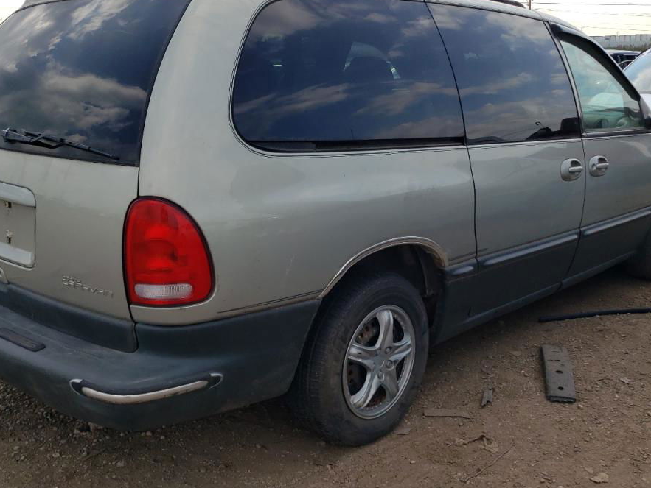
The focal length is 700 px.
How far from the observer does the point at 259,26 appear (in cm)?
244

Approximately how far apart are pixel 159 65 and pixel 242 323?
2.94ft

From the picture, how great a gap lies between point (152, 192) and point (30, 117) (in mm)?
714

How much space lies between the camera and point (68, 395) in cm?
224

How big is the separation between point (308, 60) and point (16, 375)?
152 cm

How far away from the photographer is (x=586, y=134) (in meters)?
3.82

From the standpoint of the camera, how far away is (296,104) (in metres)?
2.48

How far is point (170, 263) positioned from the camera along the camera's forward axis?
2.16m

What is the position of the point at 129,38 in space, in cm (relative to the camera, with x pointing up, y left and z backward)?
(71, 68, -237)

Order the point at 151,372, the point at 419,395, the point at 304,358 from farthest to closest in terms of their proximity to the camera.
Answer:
1. the point at 419,395
2. the point at 304,358
3. the point at 151,372

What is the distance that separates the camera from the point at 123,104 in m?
2.25

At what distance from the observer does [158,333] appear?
2.22 m

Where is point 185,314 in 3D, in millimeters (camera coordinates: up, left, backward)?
(-223, 444, -2208)

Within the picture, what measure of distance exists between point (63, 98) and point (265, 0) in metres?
0.80

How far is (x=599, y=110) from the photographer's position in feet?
13.2

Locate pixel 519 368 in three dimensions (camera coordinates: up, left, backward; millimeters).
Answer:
(-655, -1024, -3730)

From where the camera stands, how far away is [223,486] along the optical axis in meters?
2.70

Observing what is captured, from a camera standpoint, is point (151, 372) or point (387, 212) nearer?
point (151, 372)

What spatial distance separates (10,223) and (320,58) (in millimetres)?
1292

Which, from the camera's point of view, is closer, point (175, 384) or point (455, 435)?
point (175, 384)

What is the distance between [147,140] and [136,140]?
0.05 m

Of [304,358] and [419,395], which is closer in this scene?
[304,358]

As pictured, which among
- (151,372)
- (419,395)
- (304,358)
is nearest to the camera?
(151,372)
